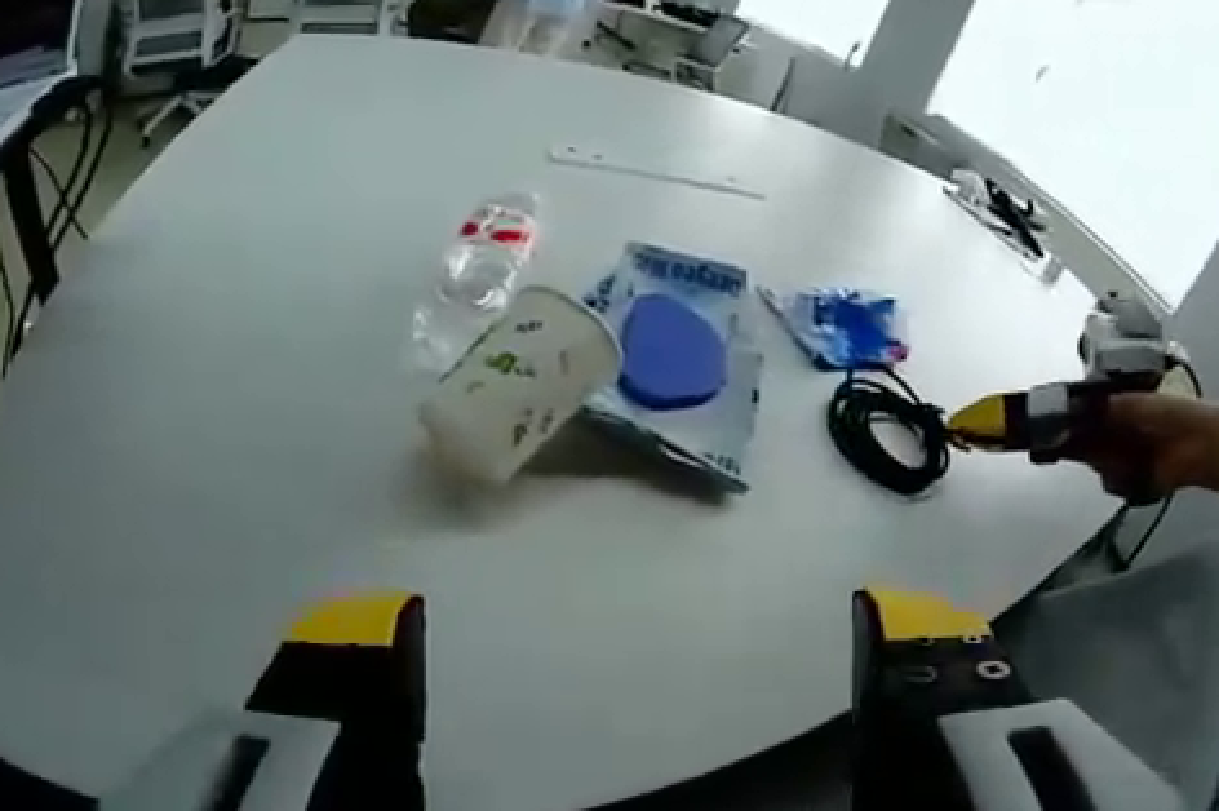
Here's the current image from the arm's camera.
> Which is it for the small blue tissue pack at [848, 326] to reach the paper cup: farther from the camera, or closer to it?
closer
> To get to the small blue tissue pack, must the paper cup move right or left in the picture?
right
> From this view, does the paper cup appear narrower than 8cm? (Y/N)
Y
